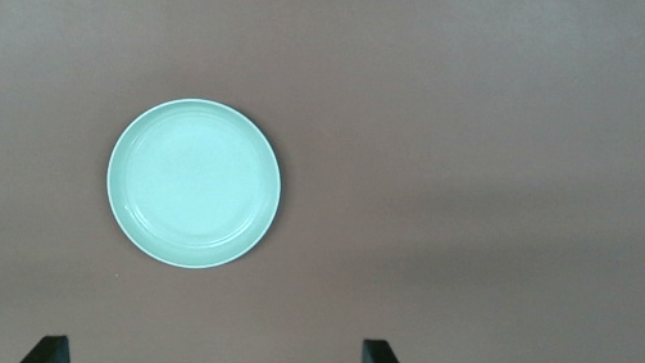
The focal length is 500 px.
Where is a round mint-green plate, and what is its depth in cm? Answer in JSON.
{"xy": [194, 181], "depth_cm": 58.8}
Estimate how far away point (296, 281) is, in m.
0.613
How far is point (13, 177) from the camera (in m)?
0.598
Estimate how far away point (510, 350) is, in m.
0.624
